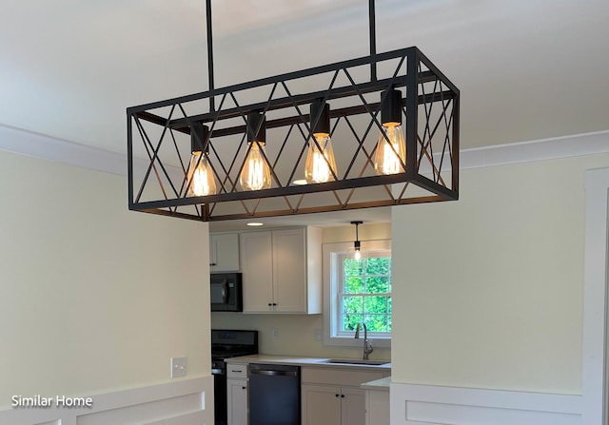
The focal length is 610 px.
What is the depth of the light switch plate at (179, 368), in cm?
350.0
